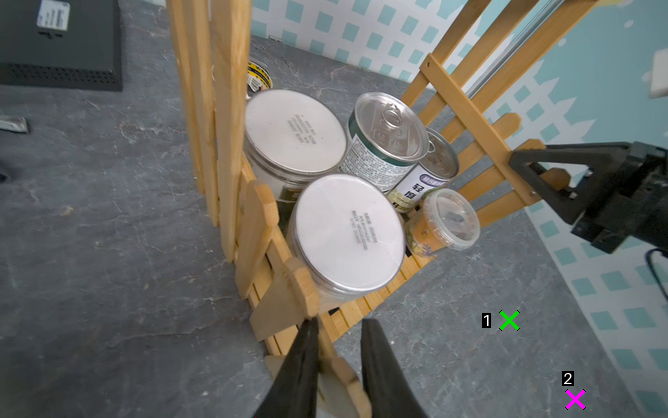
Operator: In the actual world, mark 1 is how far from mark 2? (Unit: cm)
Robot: 12.3
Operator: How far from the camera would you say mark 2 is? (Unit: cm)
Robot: 32.3
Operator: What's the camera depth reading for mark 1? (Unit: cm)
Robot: 34.3
